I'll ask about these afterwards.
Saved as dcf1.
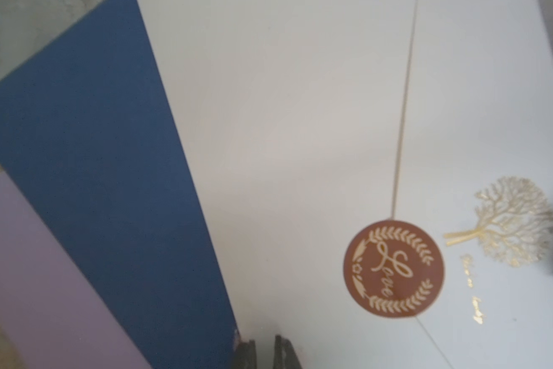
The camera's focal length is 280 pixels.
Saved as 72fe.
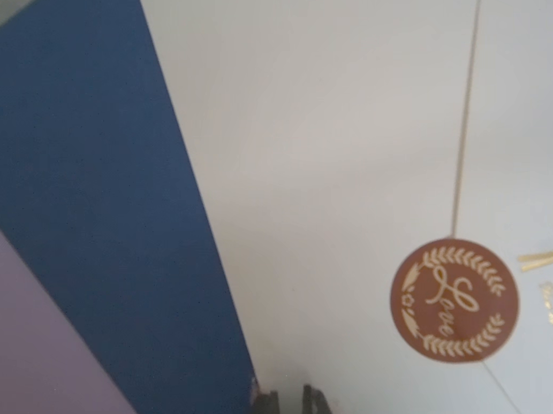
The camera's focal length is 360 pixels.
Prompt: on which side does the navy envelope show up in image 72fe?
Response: Left.

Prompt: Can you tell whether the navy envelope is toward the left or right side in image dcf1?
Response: Left.

